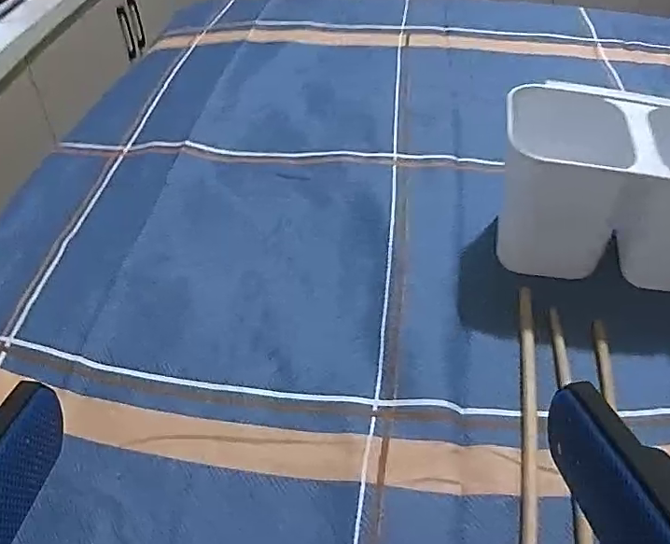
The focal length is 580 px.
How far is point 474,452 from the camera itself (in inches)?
10.22

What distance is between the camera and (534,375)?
0.285 m

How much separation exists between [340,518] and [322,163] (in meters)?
0.254

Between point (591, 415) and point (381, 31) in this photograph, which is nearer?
point (591, 415)

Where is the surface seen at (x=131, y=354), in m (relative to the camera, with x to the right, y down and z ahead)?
(-0.113, 0.047, 0.304)

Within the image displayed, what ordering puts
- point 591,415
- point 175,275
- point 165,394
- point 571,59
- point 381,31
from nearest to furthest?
point 591,415
point 165,394
point 175,275
point 571,59
point 381,31

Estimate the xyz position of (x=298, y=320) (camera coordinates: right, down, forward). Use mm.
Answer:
(-20, 27, 317)

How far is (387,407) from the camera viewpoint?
0.916ft

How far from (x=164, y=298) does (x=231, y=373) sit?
70 millimetres

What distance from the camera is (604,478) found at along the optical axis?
0.088 m

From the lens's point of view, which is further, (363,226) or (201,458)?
(363,226)

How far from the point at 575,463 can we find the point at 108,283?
30.6 cm

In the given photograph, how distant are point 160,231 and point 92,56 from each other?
31.21 inches

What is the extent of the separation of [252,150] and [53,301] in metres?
0.186

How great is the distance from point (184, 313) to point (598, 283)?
0.246 m

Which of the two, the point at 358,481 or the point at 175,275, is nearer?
the point at 358,481

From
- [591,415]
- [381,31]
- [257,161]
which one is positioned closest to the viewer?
[591,415]

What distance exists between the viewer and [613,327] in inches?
11.80

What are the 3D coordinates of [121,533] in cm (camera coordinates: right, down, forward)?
(-9.7, 12.4, 23.6)

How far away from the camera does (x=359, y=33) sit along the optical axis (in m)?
0.558

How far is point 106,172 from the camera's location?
418 mm

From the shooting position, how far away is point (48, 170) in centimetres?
42.5

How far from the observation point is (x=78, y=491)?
0.816 feet
